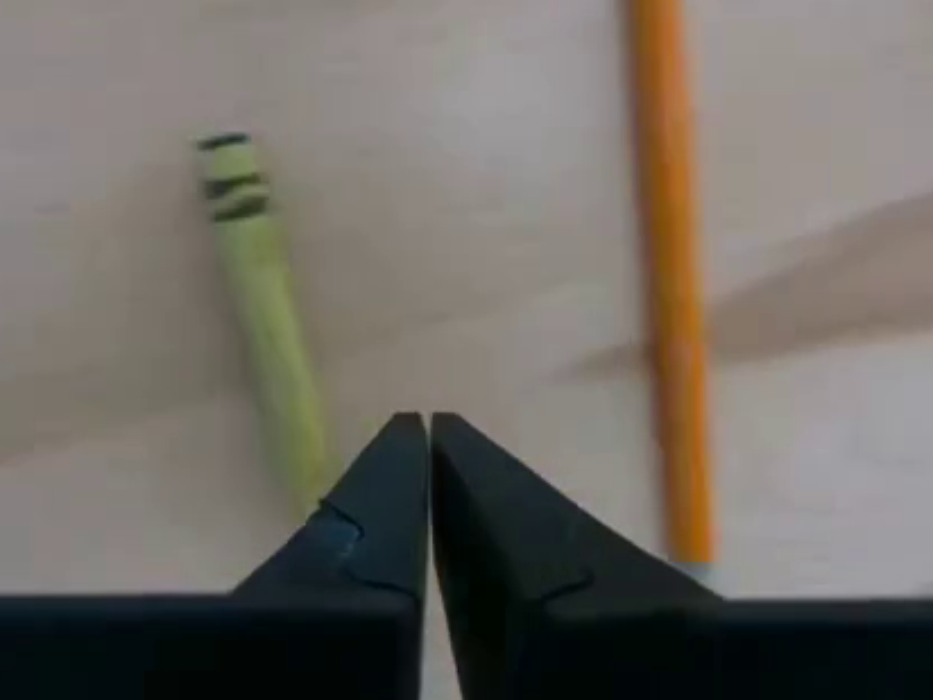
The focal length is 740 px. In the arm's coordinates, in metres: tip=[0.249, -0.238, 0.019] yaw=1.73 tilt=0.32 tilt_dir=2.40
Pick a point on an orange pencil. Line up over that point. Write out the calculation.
Orange pencil: at (666, 229)
Where the gripper would land: (391, 413)
Gap right in the picture: about 0.052 m
Gap up in the picture: about 0.032 m
Picture right, in the arm's axes = (cos(yaw), sin(yaw)) = (cos(1.73), sin(1.73)) = (-0.159, 0.987)
Picture up, in the arm's axes = (-sin(yaw), cos(yaw)) = (-0.987, -0.159)
Move = gap right * picture right + gap up * picture up = 0.052 * (-0.159, 0.987) + 0.032 * (-0.987, -0.159) = (-0.040, 0.046) m
Target = tip + move = (0.249, -0.238) + (-0.040, 0.046) = (0.209, -0.192) m
Distance to move = sqrt((-0.040)^2 + 0.046^2) = 0.061 m
Lined up before moving (within 0.02 m)? 0.061 >= 0.02, so no
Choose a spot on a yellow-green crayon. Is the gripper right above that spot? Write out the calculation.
Yellow-green crayon: at (263, 304)
Where the gripper would land: (391, 413)
Gap right in the picture: about -0.021 m
Gap up in the picture: about 0.021 m
Picture right, in the arm's axes = (cos(yaw), sin(yaw)) = (cos(1.73), sin(1.73)) = (-0.159, 0.987)
Picture up, in the arm's axes = (-sin(yaw), cos(yaw)) = (-0.987, -0.159)
Move = gap right * picture right + gap up * picture up = -0.021 * (-0.159, 0.987) + 0.021 * (-0.987, -0.159) = (-0.017, -0.024) m
Target = tip + move = (0.249, -0.238) + (-0.017, -0.024) = (0.232, -0.262) m
Distance to move = sqrt((-0.017)^2 + (-0.024)^2) = 0.029 m
Lined up (within 0.02 m)? 0.029 >= 0.02, so no
